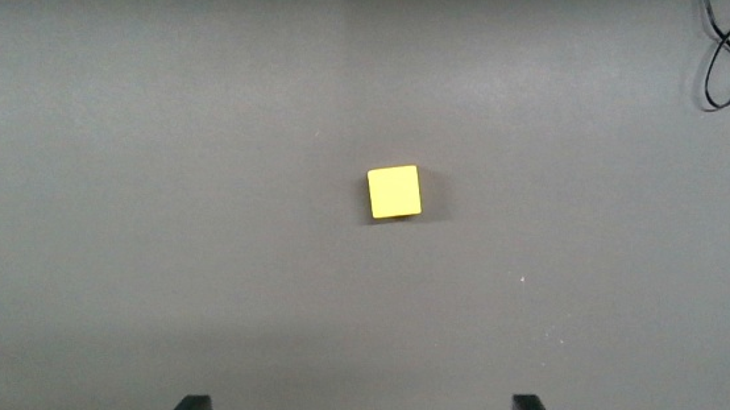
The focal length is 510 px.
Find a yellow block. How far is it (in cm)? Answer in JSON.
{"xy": [395, 185], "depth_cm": 53.1}
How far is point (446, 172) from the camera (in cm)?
57.3
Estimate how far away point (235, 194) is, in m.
0.590
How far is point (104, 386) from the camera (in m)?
0.631
